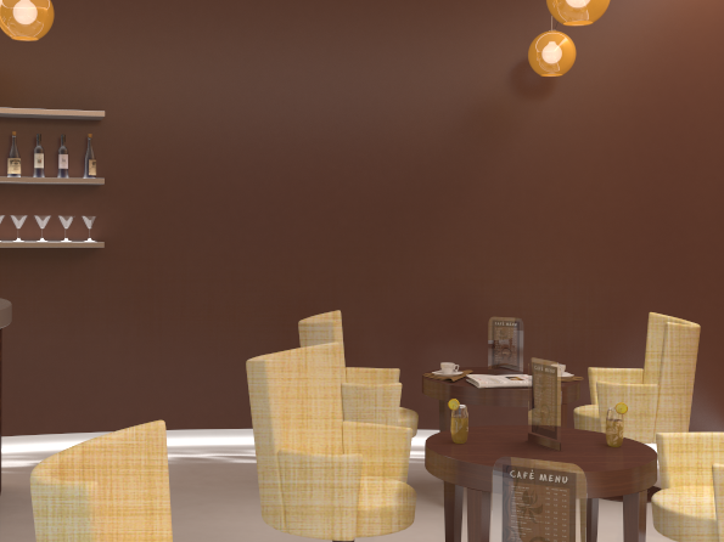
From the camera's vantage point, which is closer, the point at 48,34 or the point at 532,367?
the point at 532,367

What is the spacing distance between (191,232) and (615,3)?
3.30 meters

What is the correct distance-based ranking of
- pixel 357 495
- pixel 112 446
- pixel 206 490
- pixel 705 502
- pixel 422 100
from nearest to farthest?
pixel 112 446
pixel 357 495
pixel 705 502
pixel 206 490
pixel 422 100

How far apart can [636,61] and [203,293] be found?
3369 millimetres

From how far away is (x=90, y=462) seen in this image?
103 inches

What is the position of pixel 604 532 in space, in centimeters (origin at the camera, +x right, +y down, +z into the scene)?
(120, 131, 556)

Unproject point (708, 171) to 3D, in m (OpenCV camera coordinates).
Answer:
(2.33, -0.67, 7.48)

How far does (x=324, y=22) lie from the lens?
7495 millimetres

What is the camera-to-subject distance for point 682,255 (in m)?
7.52

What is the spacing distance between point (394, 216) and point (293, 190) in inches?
28.8

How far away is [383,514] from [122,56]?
14.0ft

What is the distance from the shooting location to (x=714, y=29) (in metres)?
7.44

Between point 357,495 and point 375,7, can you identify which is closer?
point 357,495

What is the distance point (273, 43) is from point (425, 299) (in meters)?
2.09

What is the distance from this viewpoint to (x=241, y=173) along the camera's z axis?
7469 mm

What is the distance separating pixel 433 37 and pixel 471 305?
1893 millimetres

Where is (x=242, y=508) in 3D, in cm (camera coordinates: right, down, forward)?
(-64, 128, 583)

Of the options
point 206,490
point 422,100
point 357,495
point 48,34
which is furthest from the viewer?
point 422,100

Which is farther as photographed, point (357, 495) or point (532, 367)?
point (532, 367)

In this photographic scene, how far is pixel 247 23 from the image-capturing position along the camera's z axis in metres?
7.43

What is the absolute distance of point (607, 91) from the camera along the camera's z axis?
24.7 ft

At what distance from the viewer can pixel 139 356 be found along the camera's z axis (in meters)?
7.37

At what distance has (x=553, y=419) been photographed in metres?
4.23
